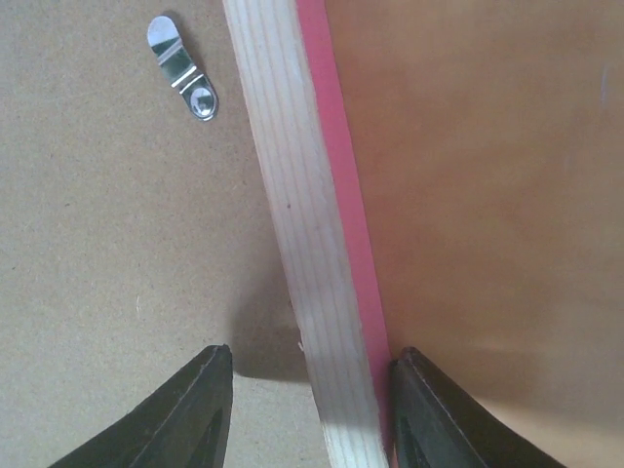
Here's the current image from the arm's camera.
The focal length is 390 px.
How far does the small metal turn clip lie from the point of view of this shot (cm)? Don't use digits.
ten centimetres
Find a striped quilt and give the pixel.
can't see any striped quilt
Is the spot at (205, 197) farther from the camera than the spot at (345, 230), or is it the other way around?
the spot at (205, 197)
